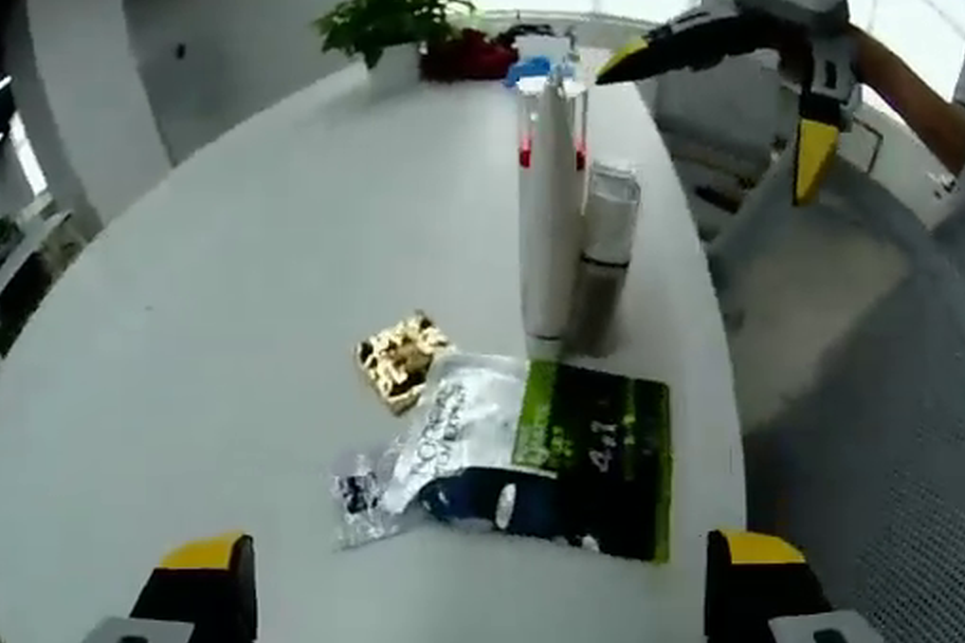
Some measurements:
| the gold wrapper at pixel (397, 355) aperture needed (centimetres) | 6.4 |
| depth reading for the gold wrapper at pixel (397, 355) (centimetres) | 27.7 |
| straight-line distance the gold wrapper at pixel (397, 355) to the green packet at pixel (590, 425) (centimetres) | 13.8 |
